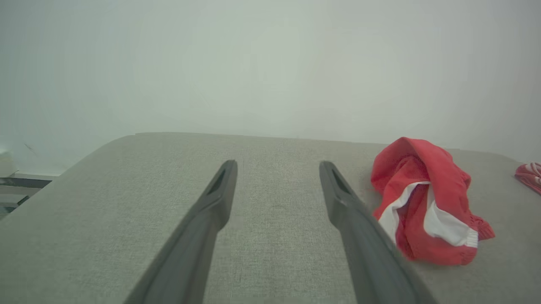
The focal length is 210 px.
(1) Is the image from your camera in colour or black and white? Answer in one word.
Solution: Colour
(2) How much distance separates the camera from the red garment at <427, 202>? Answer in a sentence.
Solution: From the viewpoint of this photo, the red garment at <427, 202> is 8.0 in away.
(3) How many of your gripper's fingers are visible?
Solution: Two fingers
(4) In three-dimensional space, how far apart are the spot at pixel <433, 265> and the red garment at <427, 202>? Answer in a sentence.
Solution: A straight line from the spot at pixel <433, 265> to the red garment at <427, 202> would be 2.9 in long.
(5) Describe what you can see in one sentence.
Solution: My two gripper fingers reach over a plain greyish surface with a crumpled red and white cloth on the right, part of another red item at the right edge, and a pale wall behind.
